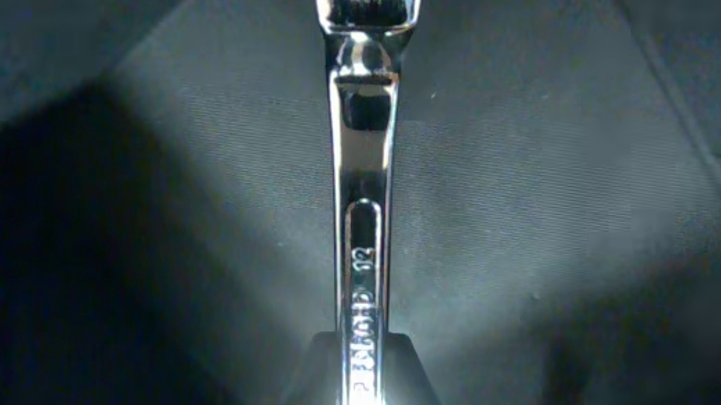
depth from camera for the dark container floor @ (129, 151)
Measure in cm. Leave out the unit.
14.1

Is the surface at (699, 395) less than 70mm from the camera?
No

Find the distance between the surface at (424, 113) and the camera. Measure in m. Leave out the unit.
0.128

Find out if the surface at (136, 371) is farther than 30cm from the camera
No

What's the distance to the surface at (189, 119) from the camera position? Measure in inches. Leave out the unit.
5.3

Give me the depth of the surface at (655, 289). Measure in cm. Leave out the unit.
14.1

